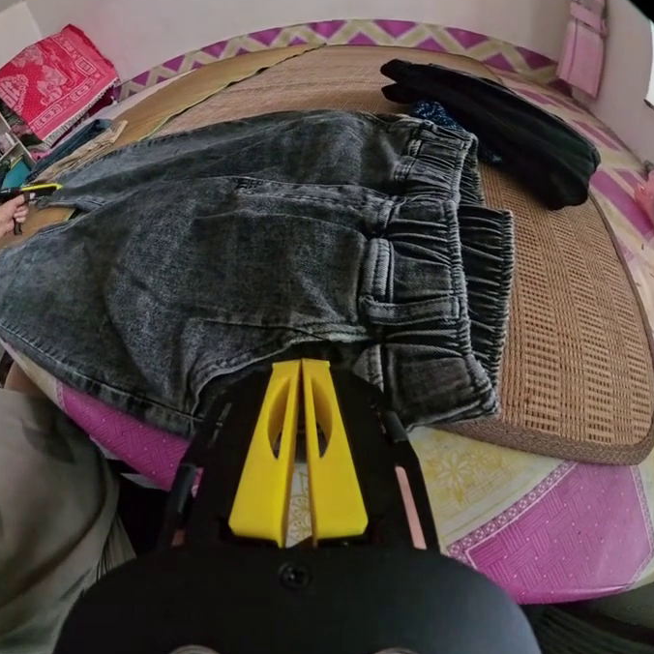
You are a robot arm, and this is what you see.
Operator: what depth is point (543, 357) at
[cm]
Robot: Maybe 27.2 cm.
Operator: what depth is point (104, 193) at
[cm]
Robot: Maybe 54.6 cm.
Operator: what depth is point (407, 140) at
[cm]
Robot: Maybe 41.9 cm.
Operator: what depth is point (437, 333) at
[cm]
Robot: Maybe 23.4 cm.
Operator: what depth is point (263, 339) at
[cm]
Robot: Maybe 27.5 cm.
